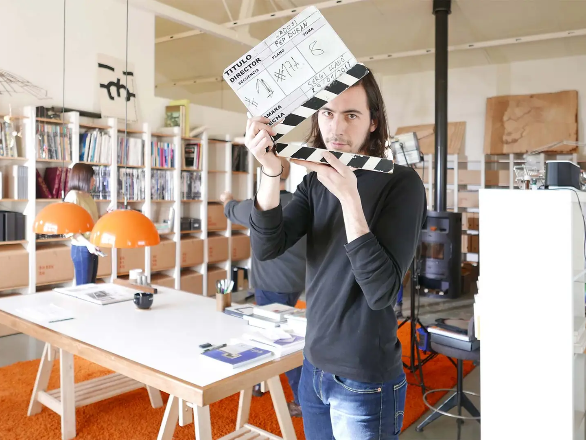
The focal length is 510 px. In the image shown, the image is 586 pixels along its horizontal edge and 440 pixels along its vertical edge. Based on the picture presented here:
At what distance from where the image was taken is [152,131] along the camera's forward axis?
6283mm

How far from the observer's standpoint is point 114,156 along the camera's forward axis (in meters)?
5.65

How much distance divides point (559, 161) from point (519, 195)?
43cm

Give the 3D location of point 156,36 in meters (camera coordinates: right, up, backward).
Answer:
(-2.09, 2.81, -7.67)

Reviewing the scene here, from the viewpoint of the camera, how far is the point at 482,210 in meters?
2.23

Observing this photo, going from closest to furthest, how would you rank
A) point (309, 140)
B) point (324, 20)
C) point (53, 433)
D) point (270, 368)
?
point (324, 20) → point (309, 140) → point (270, 368) → point (53, 433)

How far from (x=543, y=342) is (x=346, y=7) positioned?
5732mm

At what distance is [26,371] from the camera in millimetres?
3919

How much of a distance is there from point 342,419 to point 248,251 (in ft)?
21.0

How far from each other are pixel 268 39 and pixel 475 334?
1.79m

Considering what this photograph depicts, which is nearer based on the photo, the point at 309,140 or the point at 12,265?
the point at 309,140

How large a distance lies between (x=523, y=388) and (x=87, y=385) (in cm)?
268

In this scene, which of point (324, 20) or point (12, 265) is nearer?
point (324, 20)

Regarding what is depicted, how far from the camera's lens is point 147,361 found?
211 cm

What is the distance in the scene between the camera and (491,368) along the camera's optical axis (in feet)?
7.37

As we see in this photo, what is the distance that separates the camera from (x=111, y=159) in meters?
5.70

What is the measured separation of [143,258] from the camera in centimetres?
600

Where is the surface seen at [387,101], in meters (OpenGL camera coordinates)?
(1.80, 2.26, -9.82)

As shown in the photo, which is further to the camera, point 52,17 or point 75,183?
point 52,17

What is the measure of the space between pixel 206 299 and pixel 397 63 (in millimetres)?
6941

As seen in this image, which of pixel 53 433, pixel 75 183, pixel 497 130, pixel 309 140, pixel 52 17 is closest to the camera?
pixel 309 140

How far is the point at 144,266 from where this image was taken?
6.02 metres

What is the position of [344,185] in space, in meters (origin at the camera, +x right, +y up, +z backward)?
(0.12, 0.08, -1.16)
